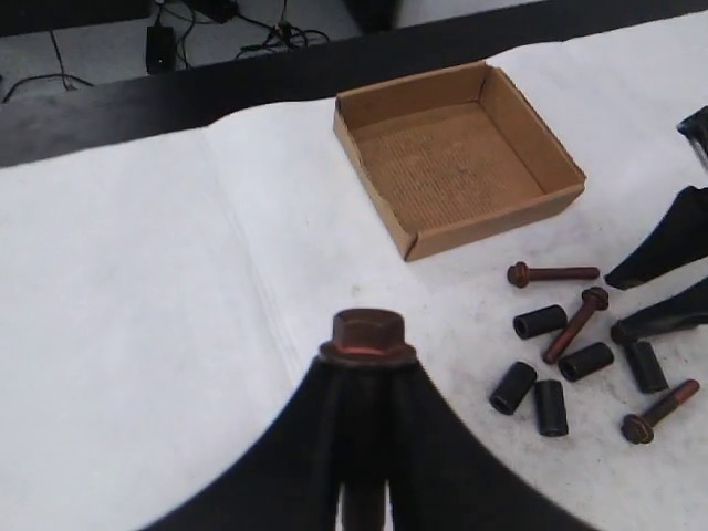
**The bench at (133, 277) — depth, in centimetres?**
38.6 cm

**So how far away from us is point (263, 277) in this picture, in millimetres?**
397 mm

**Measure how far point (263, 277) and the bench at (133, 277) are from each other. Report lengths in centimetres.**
9.0 cm

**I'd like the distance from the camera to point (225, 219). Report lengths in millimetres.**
421 mm

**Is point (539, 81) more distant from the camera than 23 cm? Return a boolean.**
true

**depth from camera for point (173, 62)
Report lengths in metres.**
1.641 m

